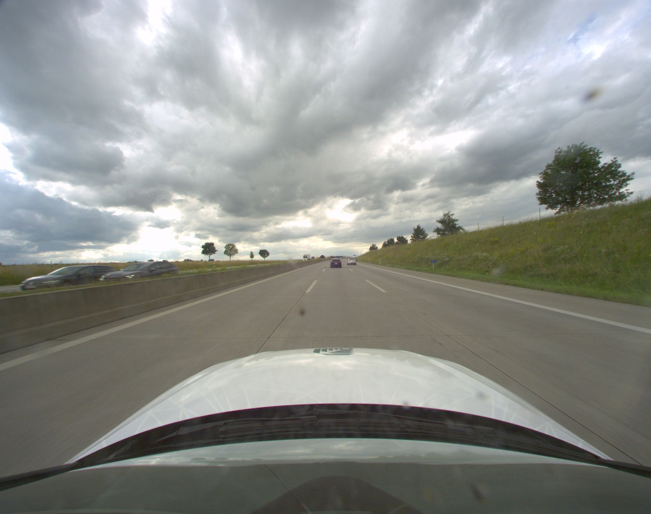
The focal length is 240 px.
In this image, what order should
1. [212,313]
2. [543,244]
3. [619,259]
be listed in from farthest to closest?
[543,244], [619,259], [212,313]

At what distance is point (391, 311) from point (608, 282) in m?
11.8

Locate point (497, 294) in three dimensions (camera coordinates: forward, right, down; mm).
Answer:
(9309, 6412, 1479)

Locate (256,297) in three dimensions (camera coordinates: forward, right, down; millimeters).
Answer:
(9563, -2888, 1631)

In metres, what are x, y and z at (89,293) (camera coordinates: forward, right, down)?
(5.75, -5.68, 0.88)

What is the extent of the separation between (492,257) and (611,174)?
16.3 m

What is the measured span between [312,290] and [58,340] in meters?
8.06

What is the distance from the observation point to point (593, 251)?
14.0 metres

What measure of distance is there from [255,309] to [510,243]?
25384mm

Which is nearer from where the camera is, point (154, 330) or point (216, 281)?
point (154, 330)

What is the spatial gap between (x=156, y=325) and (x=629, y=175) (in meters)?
37.9

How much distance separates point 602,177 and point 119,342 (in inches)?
1412

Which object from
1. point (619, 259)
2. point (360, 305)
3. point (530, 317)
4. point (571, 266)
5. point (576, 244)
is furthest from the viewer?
point (576, 244)

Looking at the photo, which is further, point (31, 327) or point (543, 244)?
point (543, 244)

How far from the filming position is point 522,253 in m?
18.8

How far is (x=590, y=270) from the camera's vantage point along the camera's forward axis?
12.2m

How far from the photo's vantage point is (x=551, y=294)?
29.7 feet

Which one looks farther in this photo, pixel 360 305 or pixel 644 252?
pixel 644 252

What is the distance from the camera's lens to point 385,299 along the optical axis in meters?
8.67

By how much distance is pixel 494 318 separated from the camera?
5775mm

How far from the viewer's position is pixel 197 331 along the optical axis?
5107mm

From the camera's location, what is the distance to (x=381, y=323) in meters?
5.45

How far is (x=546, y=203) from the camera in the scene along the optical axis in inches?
1066
